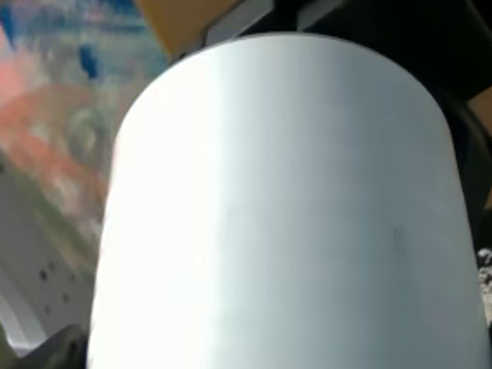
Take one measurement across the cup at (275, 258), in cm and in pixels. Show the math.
True size ≈ 6.1 cm
Edge pixels: (101, 258), (473, 258)
Apparent size = 473 - 101 = 372 px
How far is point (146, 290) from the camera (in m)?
0.080
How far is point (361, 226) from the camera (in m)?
0.080
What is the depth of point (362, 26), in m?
0.139
